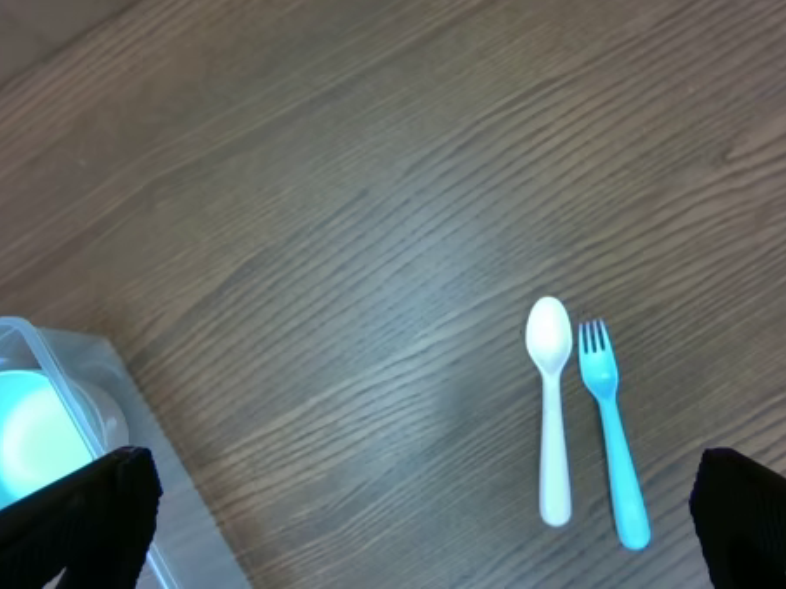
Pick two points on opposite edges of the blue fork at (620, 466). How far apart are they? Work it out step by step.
True size ≈ 15.7 cm
Endpoints: (587, 321), (640, 548)
Size in the image = √((640 − 587)² + (548 − 321)²) = 233 px
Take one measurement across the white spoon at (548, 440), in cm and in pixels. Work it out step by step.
True size ≈ 15.8 cm
Endpoints: (548, 297), (548, 523)
Size in the image = 523 − 297 = 226 px
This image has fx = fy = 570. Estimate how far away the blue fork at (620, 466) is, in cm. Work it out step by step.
Depth = focal length × true size / size in the image = 570 × 15.7 / 233 = 38.4 cm
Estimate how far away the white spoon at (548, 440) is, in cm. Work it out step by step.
Depth = focal length × true size / size in the image = 570 × 15.8 / 226 = 39.8 cm
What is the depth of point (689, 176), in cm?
42.0
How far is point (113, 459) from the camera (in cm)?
8.6
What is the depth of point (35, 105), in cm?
48.7
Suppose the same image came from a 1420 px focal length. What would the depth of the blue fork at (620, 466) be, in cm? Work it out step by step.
Depth = focal length × true size / size in the image = 1420 × 15.7 / 233 = 95.7 cm
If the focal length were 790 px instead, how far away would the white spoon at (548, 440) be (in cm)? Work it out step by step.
Depth = focal length × true size / size in the image = 790 × 15.8 / 226 = 55.2 cm
